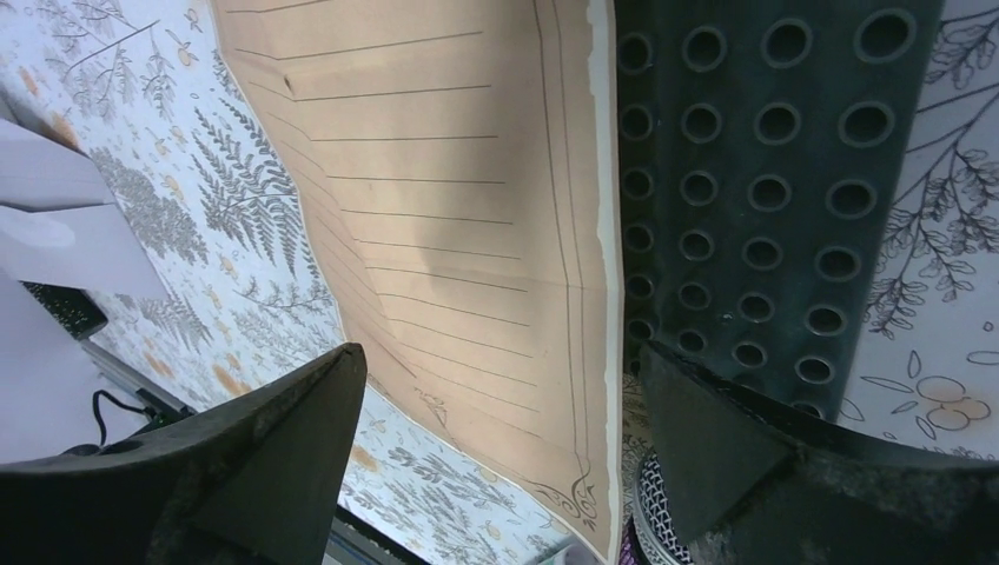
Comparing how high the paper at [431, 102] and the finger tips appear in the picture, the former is higher.
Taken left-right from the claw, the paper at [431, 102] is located 1.7 centimeters to the left.
